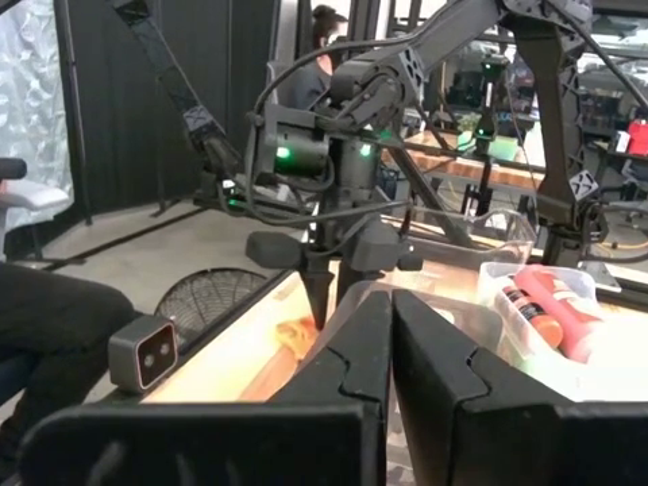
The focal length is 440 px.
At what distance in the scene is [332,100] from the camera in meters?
0.42

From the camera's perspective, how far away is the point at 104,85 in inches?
106.64

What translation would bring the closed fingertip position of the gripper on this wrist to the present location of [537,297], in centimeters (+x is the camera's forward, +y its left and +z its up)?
(30.9, -19.2, -3.6)

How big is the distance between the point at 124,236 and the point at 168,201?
68.2 cm

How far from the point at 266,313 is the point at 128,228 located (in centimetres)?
265.6

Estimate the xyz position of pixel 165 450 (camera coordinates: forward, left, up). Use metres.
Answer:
(0.036, 0.013, -0.017)

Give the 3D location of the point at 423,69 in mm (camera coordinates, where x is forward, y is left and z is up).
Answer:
(425, -98, 171)

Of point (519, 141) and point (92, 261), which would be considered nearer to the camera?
point (519, 141)

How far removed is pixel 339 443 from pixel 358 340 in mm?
43

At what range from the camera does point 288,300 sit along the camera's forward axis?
0.53 m

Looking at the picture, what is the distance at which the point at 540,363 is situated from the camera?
356 mm

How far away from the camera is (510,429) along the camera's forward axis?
4.2 centimetres

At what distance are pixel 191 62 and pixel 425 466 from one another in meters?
3.34

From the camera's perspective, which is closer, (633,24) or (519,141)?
(519,141)

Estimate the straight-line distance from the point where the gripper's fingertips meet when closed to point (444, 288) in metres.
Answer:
0.43

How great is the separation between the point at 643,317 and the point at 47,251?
2690mm

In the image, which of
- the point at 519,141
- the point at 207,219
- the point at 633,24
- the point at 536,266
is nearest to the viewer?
the point at 536,266

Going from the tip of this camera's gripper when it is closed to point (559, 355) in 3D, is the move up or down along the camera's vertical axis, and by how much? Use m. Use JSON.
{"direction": "down", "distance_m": 0.077}

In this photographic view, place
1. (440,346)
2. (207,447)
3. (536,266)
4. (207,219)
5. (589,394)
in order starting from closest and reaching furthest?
(207,447) → (440,346) → (589,394) → (536,266) → (207,219)

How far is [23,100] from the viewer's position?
7.132 feet

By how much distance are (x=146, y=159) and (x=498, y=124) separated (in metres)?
2.37

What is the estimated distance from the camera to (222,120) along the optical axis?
3.40 meters

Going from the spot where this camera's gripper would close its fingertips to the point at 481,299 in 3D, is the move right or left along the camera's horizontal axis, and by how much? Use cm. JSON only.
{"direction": "right", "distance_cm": 16.1}

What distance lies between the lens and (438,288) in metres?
0.52

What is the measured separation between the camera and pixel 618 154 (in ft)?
10.69

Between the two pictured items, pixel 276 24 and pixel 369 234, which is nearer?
pixel 369 234

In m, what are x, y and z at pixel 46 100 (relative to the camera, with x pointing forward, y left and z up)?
(2.313, 1.399, 0.722)
